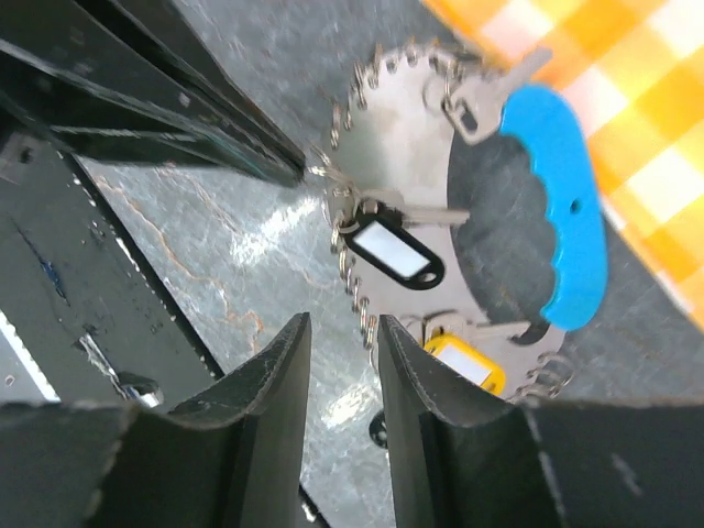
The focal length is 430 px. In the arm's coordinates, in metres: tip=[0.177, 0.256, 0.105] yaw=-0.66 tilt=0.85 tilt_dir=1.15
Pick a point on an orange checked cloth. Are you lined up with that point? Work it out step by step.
Orange checked cloth: pixel (627, 66)
Going straight down, the gripper lands at: (367, 309)
Error right in the image ≈ 0.111 m
Error up in the image ≈ 0.108 m
Image right, in the arm's axes = (cos(yaw), sin(yaw)) = (cos(-0.66), sin(-0.66)) = (0.790, -0.613)
Image up, in the arm's axes = (-sin(yaw), cos(yaw)) = (0.613, 0.790)
Move = error right × image right + error up × image up = 0.111 × (0.790, -0.613) + 0.108 × (0.613, 0.790) = (0.154, 0.017) m
New position = tip + move = (0.177, 0.256) + (0.154, 0.017) = (0.331, 0.273) m
Distance to move = √(0.154² + 0.017²) = 0.155 m
Lined up (within 0.02 m)? 0.155 ≥ 0.02, so no
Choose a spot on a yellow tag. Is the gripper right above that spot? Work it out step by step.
Yellow tag: pixel (460, 356)
Going straight down, the gripper lands at: (367, 309)
Error right in the image ≈ 0.039 m
Error up in the image ≈ -0.023 m
Image right, in the arm's axes = (cos(yaw), sin(yaw)) = (cos(-0.66), sin(-0.66)) = (0.790, -0.613)
Image up, in the arm's axes = (-sin(yaw), cos(yaw)) = (0.613, 0.790)
Move = error right × image right + error up × image up = 0.039 × (0.790, -0.613) + (-0.023) × (0.613, 0.790) = (0.017, -0.042) m
New position = tip + move = (0.177, 0.256) + (0.017, -0.042) = (0.194, 0.214) m
Distance to move = √(0.017² + (-0.042)²) = 0.045 m
Lined up (within 0.02 m)? 0.045 ≥ 0.02, so no
